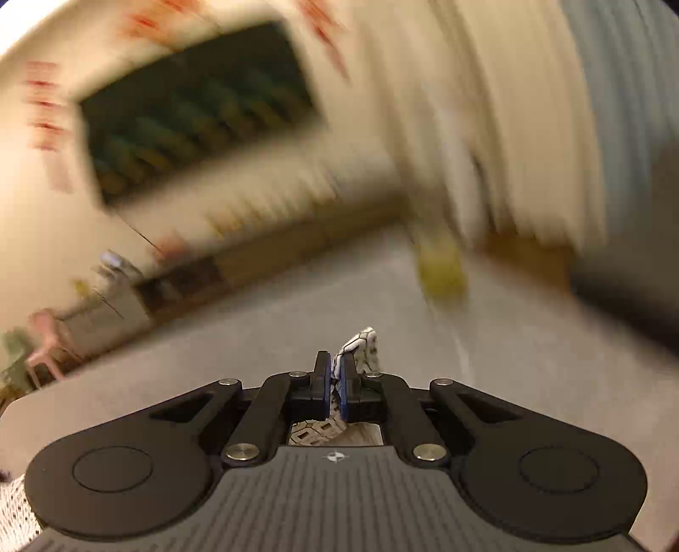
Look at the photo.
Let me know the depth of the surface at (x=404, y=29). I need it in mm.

Roughly 1165 millimetres.

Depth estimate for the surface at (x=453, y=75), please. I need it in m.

Roughly 1.308 metres from the viewpoint.

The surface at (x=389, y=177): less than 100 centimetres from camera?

no

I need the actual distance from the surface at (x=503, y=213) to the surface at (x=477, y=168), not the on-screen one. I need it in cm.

It comes to 29.0 centimetres.

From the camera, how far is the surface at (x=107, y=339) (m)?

Looks like 1.516 metres.

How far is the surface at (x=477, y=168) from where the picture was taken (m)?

1.552 metres.

